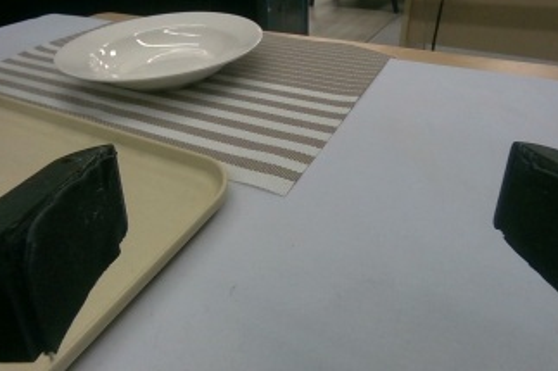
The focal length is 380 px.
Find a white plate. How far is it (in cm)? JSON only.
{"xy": [154, 52], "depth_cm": 44.7}
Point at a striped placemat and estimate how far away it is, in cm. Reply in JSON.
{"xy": [259, 116], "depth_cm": 32.8}
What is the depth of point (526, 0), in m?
1.247
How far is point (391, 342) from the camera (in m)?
0.161
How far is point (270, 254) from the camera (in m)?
0.204
